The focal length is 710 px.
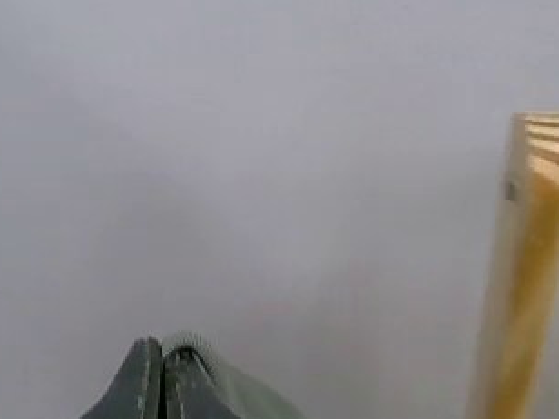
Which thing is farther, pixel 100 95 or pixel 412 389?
pixel 412 389

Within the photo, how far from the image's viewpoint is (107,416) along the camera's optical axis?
3.76 inches

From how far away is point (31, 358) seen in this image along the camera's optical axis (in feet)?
2.171

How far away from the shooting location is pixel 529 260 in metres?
0.281

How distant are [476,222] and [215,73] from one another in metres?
0.239

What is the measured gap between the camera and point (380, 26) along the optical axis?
1.645 ft

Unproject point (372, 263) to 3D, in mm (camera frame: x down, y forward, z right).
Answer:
(46, 607, 76)

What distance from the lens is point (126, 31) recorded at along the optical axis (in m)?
0.496

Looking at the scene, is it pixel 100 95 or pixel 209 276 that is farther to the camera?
pixel 209 276

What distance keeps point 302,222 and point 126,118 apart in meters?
0.164

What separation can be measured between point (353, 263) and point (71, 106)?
0.864 ft

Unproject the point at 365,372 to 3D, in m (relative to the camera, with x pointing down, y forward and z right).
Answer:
(0.155, 0.676, 0.080)

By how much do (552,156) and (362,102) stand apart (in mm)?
274

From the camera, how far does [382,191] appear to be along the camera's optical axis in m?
0.570

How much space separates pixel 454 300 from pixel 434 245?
63mm

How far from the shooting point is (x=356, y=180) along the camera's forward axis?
0.565 metres

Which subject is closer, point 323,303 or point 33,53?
point 33,53

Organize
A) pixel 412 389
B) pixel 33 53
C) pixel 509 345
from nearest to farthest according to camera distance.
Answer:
pixel 509 345 → pixel 33 53 → pixel 412 389

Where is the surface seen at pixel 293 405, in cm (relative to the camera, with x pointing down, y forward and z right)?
(19.5, 70.0, 1.3)

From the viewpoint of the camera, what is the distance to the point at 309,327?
25.44 inches

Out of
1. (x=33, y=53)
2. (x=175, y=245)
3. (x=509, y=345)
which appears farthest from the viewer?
(x=175, y=245)

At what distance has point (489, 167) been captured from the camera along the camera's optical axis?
0.560 meters

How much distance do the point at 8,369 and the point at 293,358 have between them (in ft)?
0.929
